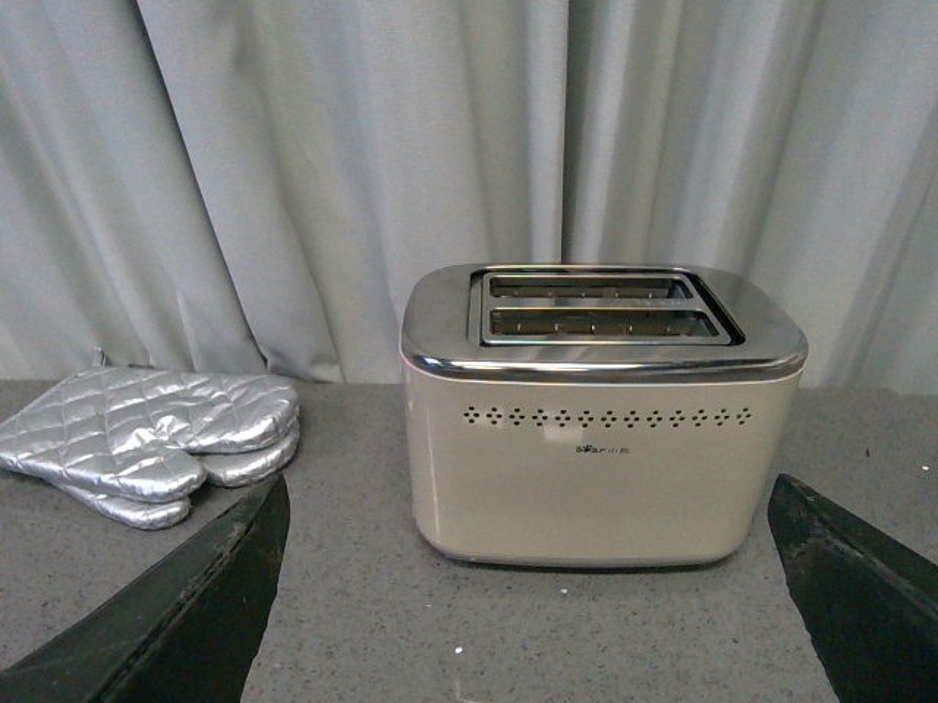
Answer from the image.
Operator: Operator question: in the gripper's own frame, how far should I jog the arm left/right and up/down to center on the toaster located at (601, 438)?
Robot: Right 0.070 m; down 0.145 m.
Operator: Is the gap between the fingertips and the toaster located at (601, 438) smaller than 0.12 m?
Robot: No.
